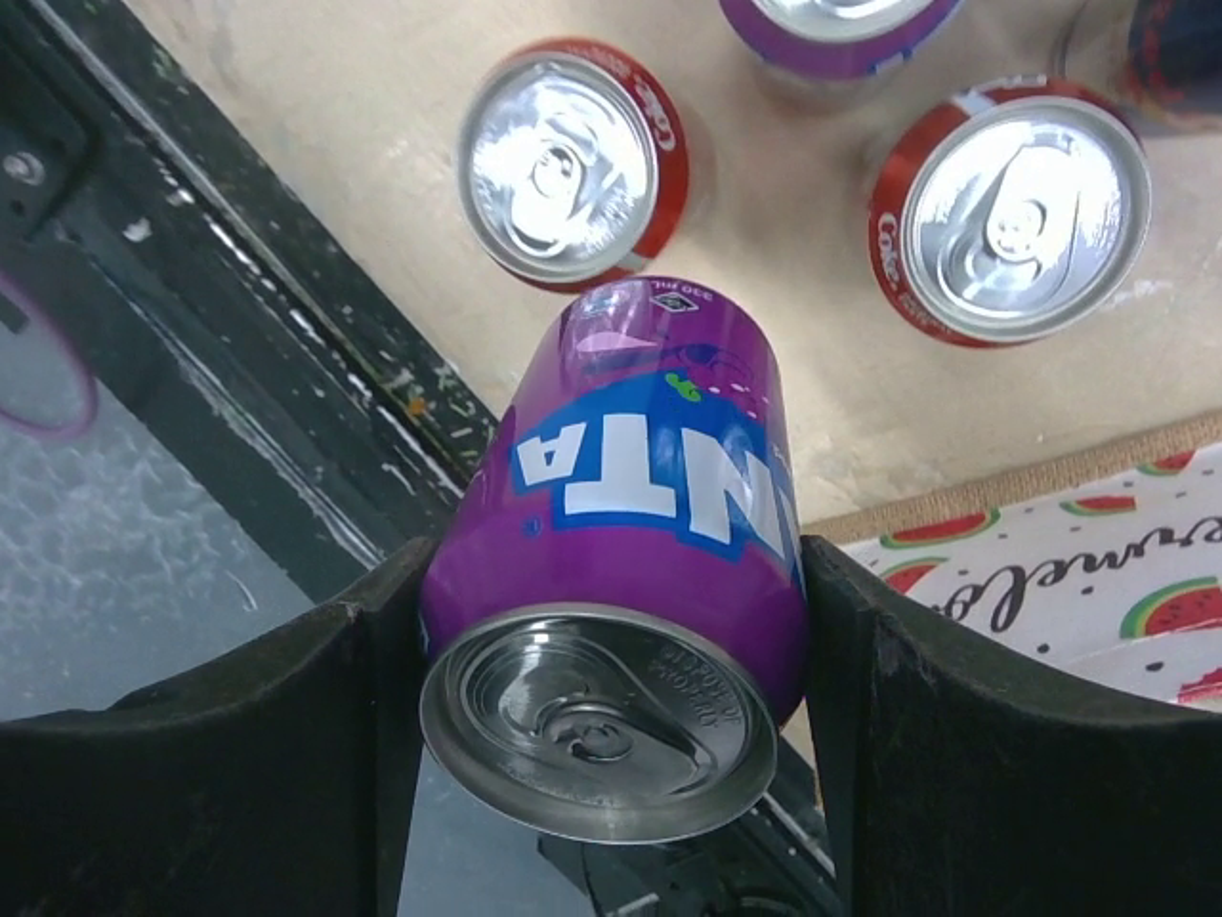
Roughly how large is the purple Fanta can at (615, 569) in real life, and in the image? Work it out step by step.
Actual size ≈ 11.2 cm
Edge pixels: (611, 841), (620, 282)
Size in pixels = √((620 - 611)² + (841 - 282)²) = 559 px
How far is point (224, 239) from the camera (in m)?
0.338
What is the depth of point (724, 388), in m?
0.138
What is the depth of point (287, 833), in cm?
7.3
